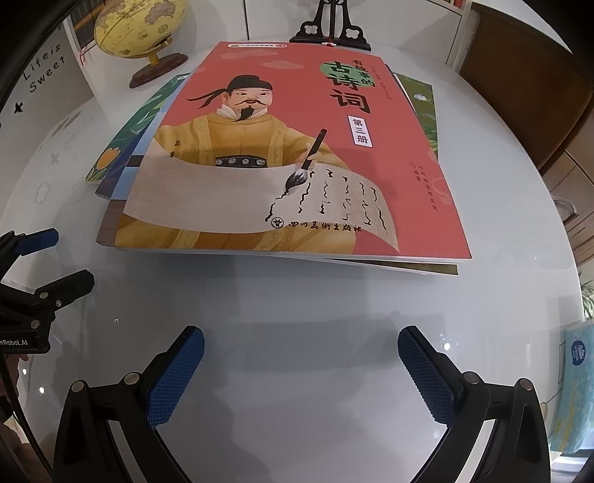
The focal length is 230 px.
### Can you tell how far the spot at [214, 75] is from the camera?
Approx. 127 mm

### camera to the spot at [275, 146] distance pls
Approx. 106 mm

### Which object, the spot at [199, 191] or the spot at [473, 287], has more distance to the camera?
The spot at [473, 287]

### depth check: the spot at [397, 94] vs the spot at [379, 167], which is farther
The spot at [397, 94]

